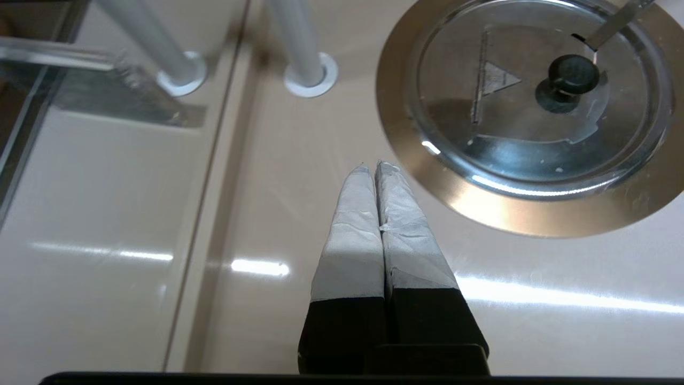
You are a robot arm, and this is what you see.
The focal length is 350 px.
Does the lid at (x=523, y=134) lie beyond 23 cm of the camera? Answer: Yes.
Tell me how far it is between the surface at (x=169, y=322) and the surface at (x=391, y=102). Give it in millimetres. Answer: 289 mm.
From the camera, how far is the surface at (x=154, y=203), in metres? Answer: 0.352 m.
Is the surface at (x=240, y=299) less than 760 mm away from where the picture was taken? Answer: Yes.
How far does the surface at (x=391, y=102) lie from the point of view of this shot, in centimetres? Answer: 35.2 cm.
